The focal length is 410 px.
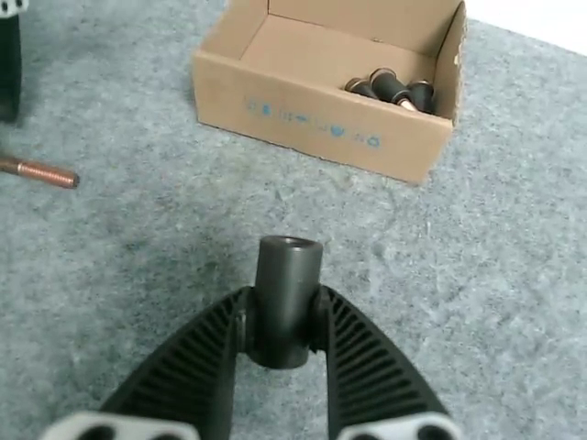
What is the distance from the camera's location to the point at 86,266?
0.677ft

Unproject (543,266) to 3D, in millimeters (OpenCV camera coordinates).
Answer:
(136, 26, 237)

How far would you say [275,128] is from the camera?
0.26 meters

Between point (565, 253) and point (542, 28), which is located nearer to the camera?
point (565, 253)

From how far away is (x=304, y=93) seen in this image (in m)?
0.23

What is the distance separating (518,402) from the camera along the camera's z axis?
192 mm

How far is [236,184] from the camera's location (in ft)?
0.81

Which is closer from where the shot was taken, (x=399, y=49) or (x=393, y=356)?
(x=393, y=356)

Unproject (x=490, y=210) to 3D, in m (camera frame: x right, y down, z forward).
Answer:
(0.115, -0.006, 0.257)

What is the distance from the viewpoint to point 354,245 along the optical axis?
0.23 m

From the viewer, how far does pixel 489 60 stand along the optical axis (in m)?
0.35

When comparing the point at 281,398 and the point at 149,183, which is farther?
the point at 149,183

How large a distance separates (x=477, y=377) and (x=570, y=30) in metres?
0.33

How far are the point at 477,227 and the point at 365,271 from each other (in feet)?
0.26

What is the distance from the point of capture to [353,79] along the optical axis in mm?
290

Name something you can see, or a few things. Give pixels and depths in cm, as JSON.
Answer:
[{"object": "black sleeve", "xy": [286, 266], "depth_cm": 12.4}]

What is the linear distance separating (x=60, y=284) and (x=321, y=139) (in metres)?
0.16

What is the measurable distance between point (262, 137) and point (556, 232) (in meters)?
0.19
